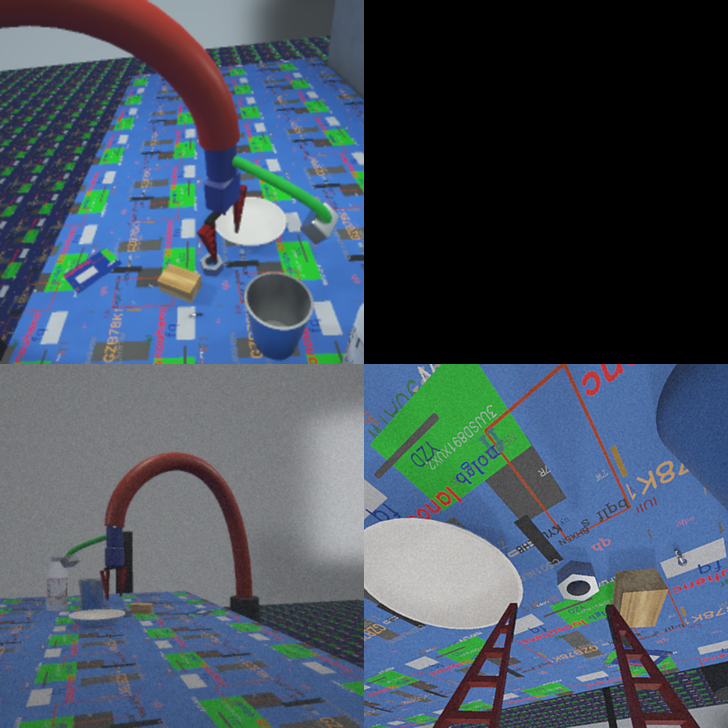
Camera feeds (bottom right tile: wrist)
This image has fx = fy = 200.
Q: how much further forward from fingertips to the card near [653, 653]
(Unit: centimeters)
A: Around 4.5 centimeters to go.
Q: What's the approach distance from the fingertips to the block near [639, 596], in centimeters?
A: 2.3 centimeters forward.
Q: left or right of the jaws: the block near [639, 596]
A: right
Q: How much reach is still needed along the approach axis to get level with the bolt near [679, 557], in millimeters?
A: Around 44 millimeters forward.
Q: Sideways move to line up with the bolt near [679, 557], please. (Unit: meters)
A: 0.100 meters right, approximately.
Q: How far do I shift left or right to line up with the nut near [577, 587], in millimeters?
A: About 17 millimeters right.
